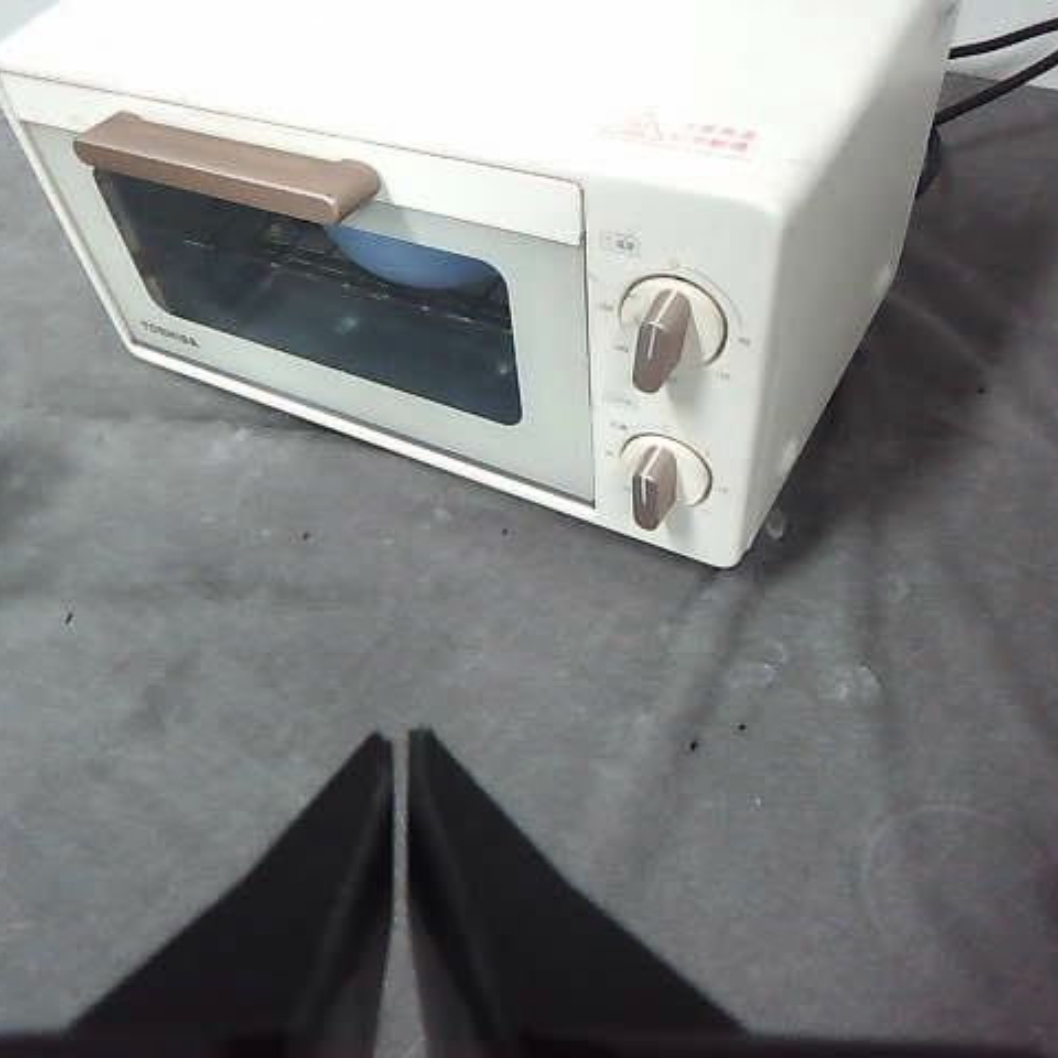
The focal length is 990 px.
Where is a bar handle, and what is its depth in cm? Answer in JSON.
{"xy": [281, 181], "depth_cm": 36.5}
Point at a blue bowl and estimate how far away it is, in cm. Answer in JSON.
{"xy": [404, 263], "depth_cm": 40.0}
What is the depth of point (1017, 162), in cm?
58.3
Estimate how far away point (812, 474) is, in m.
0.468
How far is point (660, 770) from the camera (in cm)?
39.3
